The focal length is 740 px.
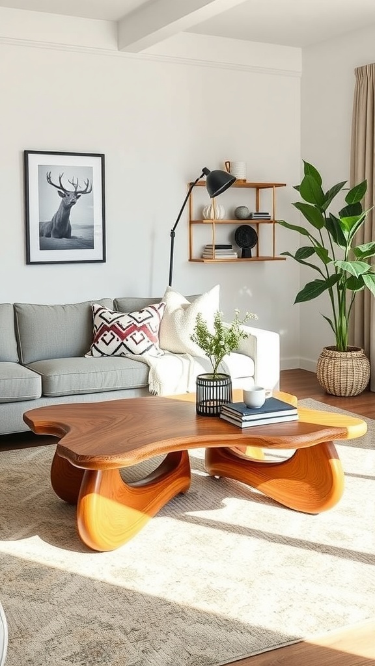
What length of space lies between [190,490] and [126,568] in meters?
0.86

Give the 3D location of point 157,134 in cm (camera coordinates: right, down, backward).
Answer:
(-24, -157, -586)

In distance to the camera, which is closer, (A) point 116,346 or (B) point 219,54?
(A) point 116,346

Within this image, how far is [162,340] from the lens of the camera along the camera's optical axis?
16.4 feet

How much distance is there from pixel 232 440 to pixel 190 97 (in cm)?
376

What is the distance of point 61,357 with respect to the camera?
4.93 meters

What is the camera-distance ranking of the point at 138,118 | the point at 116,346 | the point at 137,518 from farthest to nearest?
1. the point at 138,118
2. the point at 116,346
3. the point at 137,518

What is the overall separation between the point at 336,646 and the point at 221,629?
14.3 inches

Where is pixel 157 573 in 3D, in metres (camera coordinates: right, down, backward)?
(-0.11, 0.91, -2.79)

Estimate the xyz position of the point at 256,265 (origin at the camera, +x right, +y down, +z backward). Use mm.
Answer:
(606, -589, -6480)

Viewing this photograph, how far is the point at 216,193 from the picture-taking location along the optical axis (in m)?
5.32

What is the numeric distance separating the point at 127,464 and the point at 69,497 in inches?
29.7

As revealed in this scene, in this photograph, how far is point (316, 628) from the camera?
7.80 ft

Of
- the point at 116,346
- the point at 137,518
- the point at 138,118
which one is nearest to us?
the point at 137,518

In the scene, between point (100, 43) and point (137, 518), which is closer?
point (137, 518)

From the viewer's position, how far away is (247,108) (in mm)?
6250

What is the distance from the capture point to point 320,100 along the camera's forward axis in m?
6.28

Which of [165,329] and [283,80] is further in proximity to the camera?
[283,80]

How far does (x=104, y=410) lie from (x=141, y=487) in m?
0.44

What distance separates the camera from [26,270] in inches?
215

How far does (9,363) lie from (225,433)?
6.75ft

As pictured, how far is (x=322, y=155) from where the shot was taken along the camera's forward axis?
633 centimetres

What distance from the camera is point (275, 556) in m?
2.93
